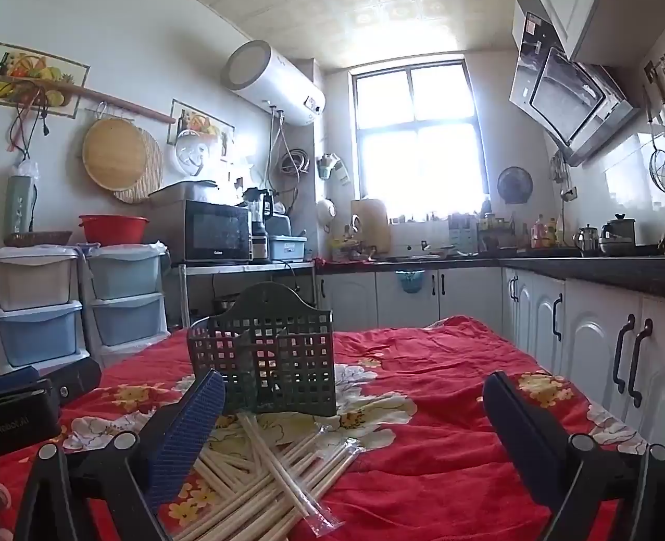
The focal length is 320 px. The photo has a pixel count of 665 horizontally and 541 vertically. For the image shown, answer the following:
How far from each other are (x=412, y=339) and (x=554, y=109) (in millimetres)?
1563

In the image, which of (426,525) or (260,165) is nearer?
(426,525)

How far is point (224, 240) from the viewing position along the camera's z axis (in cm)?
139.7

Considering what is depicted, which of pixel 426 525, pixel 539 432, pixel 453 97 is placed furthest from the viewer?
pixel 453 97

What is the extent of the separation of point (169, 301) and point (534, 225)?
2437mm

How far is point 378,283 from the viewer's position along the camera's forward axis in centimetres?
207.3

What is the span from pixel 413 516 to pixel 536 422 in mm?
163

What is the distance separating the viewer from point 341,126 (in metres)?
2.767

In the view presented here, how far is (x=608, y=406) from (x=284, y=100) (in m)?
2.406

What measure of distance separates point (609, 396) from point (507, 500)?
0.403m

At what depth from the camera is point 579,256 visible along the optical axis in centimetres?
110.5

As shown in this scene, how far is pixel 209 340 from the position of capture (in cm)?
34.7

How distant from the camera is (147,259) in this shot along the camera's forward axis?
1025 millimetres

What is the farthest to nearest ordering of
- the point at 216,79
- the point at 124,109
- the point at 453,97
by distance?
1. the point at 453,97
2. the point at 216,79
3. the point at 124,109

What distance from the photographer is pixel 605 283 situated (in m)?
0.409

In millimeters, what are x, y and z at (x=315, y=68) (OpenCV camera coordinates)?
(-186, -1907, 2579)

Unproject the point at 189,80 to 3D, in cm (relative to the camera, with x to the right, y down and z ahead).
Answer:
(-90.3, -118.3, 158.4)

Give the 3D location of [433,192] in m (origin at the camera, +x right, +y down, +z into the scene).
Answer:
(0.834, -0.661, 2.540)

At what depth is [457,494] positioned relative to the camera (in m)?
0.181

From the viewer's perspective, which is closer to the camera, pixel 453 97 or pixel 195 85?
pixel 195 85

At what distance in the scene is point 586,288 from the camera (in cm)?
50.6

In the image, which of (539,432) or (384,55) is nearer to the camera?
(539,432)

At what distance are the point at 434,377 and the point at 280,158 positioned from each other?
91.54 inches
